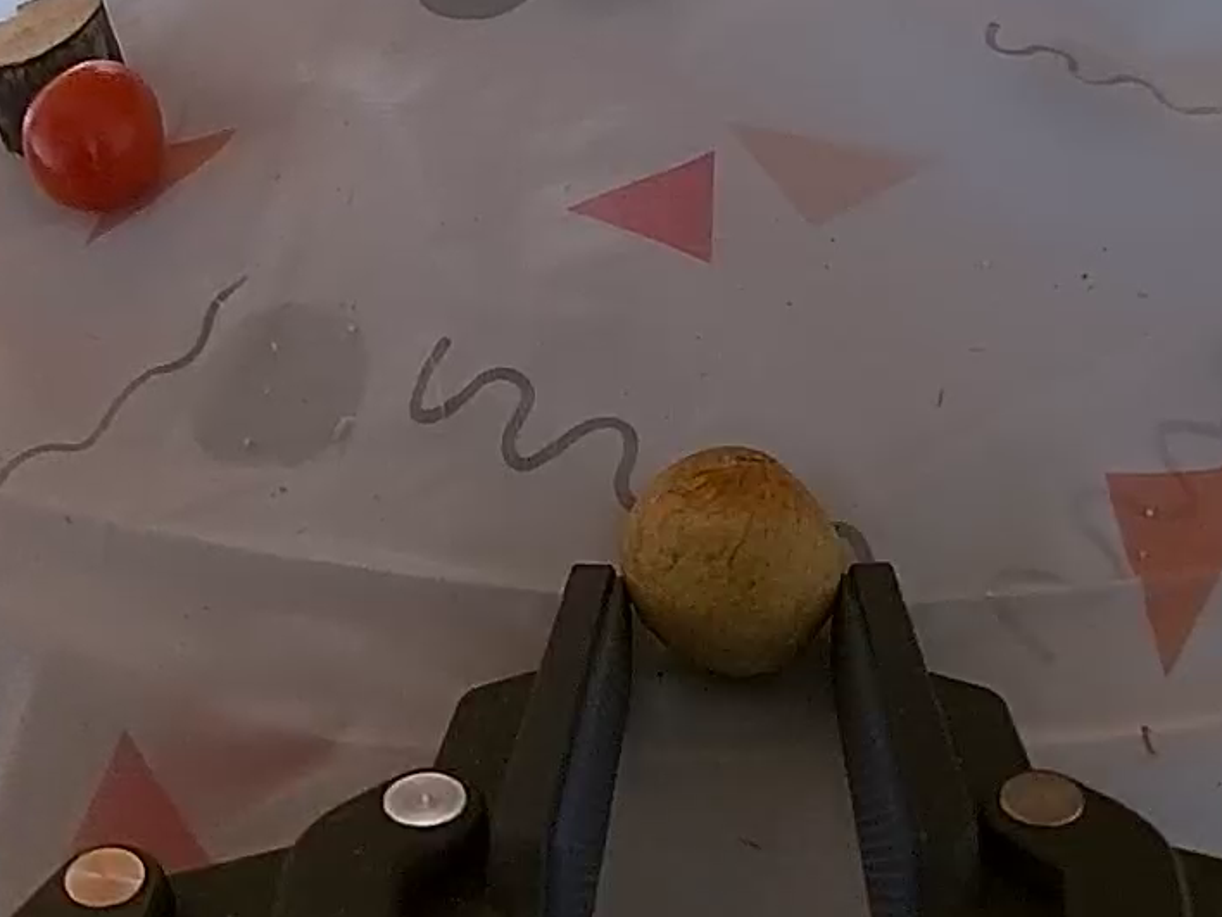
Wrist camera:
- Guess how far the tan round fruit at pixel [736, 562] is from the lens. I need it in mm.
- 111mm
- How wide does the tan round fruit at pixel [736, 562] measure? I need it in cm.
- 2.5cm
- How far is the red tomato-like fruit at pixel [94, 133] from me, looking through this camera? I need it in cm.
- 17.0cm
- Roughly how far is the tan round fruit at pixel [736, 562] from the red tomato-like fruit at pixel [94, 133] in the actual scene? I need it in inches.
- 5.7in
